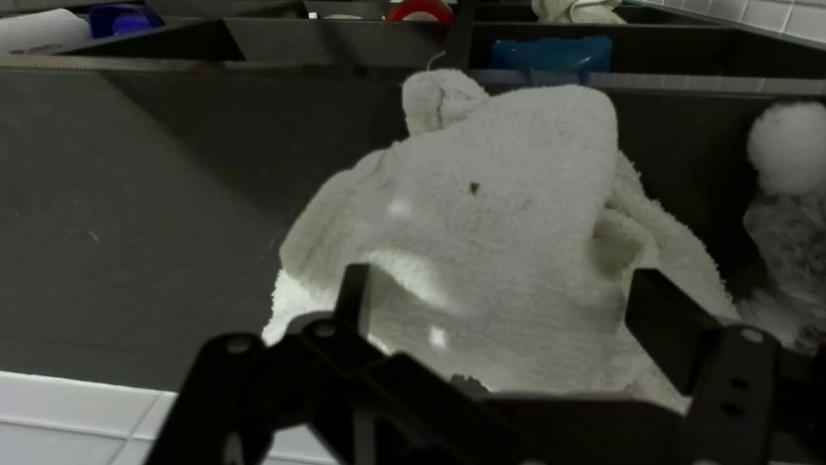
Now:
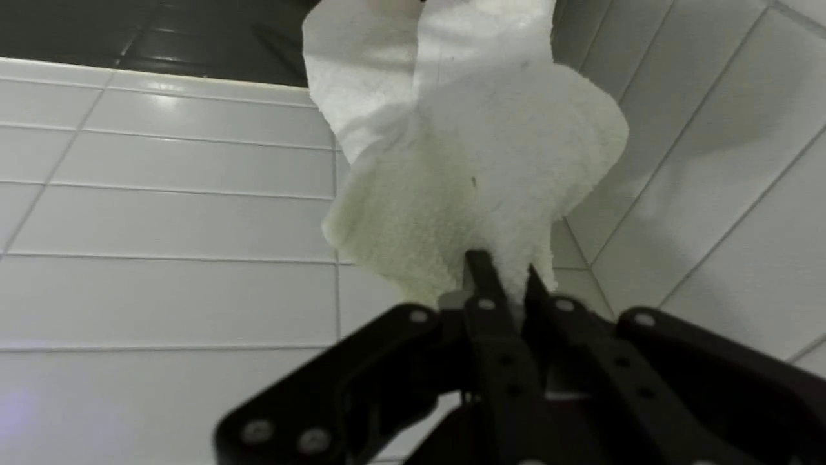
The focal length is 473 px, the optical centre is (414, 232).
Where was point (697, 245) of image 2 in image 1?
out of view
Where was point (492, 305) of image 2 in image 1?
on the gripper
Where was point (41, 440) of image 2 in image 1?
out of view
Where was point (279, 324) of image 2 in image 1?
out of view
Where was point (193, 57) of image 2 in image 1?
hidden
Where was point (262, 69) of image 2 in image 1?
hidden
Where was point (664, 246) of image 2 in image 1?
out of view
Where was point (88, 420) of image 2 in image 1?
out of view
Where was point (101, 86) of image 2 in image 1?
[131, 428]
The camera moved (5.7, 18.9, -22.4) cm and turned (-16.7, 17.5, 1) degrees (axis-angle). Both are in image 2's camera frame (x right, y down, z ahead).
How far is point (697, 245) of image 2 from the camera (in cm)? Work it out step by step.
In image 1: out of view, so can't triangulate
Depth by eye ≈ 30.5 cm
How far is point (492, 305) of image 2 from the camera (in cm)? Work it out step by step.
In image 1: it moves with the camera, so can't triangulate
Depth by eye ≈ 12.6 cm
